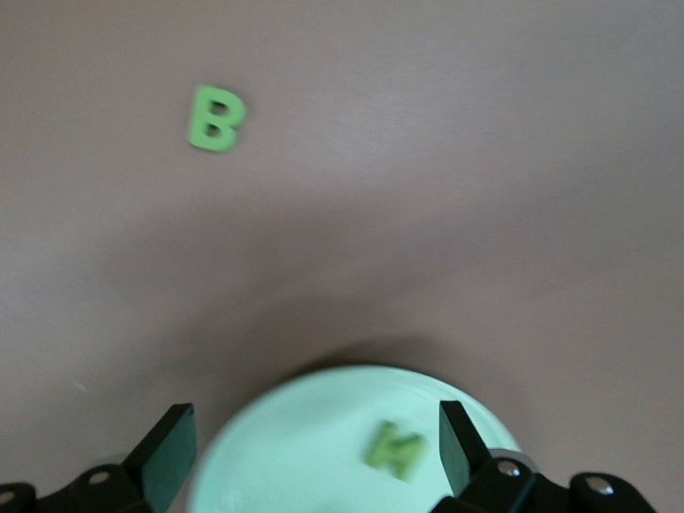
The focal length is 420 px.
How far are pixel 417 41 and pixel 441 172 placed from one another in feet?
0.230

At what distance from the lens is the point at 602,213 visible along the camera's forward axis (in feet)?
0.781

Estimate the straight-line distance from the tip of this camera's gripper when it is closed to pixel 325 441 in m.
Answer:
0.104

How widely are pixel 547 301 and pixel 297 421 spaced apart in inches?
6.56

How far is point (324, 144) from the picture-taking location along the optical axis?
0.225m

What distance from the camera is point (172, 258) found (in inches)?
9.17

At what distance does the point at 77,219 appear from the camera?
227 mm

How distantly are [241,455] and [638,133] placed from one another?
0.973 ft

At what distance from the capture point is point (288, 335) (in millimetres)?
243

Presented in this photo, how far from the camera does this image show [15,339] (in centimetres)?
23.7

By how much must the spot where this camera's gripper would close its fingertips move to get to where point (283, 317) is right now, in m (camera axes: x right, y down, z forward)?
(-0.025, -0.025, 0.078)

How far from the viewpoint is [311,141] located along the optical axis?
22.5 cm

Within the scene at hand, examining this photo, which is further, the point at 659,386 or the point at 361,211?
the point at 659,386

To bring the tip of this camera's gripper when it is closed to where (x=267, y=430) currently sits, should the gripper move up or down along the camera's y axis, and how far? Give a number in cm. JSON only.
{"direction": "down", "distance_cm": 4.4}

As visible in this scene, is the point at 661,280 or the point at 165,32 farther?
the point at 661,280

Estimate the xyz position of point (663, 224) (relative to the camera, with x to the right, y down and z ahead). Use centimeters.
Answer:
(18.7, -2.0, 24.1)

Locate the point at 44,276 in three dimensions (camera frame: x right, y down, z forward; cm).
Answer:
(-17.0, 1.0, 23.2)

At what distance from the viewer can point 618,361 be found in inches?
10.05

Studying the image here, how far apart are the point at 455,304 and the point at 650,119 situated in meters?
0.150

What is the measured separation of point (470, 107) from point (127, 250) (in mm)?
206

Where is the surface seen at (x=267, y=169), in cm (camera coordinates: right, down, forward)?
(-4.2, -4.9, 22.6)

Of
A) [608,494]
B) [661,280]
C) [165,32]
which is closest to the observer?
[608,494]

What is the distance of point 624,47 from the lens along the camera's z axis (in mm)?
222

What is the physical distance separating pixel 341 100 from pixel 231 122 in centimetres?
6.0

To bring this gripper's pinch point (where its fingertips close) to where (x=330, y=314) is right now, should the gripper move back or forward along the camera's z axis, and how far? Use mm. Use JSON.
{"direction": "forward", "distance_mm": 79}

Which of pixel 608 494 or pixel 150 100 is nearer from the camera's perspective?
pixel 608 494

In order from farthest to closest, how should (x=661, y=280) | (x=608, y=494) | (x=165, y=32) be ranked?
(x=661, y=280), (x=165, y=32), (x=608, y=494)
